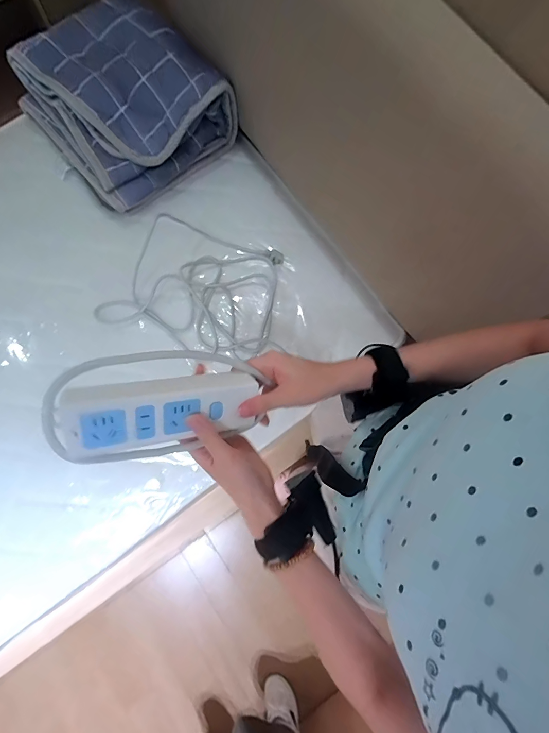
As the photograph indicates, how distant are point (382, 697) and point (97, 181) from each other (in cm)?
105.8

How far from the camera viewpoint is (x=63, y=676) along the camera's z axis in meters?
1.147

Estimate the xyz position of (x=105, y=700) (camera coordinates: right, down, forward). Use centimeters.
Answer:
(-57.9, 114.3, 110.9)

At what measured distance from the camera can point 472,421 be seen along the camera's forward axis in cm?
21.9

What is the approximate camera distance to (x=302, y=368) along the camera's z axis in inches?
14.16

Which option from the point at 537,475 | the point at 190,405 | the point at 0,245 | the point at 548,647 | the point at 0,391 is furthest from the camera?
the point at 0,245

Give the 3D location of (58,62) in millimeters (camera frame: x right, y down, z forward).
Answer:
(-520, -728, 838)

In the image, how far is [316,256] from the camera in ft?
2.890

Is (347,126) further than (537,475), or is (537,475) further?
(347,126)

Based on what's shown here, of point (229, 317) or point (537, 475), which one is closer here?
point (537, 475)

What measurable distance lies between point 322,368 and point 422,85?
0.430 meters

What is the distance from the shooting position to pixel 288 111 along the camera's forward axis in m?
0.770

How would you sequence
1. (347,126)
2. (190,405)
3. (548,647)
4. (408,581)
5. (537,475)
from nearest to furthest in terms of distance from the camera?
(548,647) → (537,475) → (408,581) → (190,405) → (347,126)

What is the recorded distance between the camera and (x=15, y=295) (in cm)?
85.4

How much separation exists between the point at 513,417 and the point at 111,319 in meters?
0.820

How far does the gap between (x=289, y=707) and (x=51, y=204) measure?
1.591 metres

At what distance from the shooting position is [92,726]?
1106 mm

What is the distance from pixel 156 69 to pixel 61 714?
1999mm

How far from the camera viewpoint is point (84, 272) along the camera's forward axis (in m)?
0.855

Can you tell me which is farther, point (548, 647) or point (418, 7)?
point (418, 7)

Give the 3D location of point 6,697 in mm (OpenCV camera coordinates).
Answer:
(-952, 1176, 1140)

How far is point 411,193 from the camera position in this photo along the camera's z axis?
64.2cm

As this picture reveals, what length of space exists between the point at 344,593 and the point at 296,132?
2.497 ft
